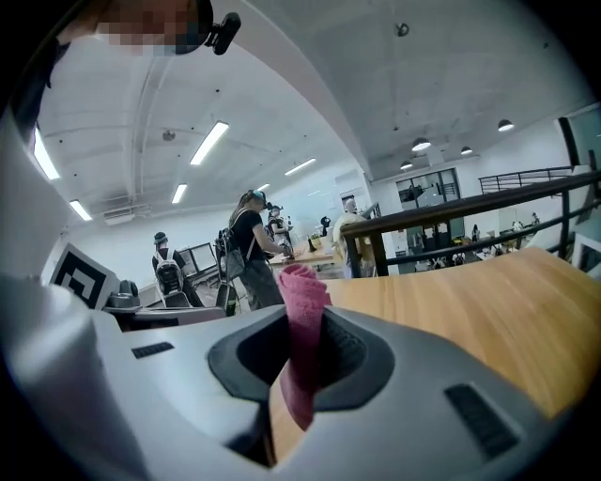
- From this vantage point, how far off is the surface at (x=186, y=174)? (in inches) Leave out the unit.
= 138.1
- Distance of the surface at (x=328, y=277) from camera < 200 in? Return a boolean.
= true
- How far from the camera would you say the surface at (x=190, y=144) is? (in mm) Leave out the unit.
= 2472
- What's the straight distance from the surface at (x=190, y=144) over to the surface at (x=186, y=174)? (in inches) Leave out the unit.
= 58.4
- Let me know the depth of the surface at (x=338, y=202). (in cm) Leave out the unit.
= 526.0
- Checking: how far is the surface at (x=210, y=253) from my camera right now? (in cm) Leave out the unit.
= 225.8
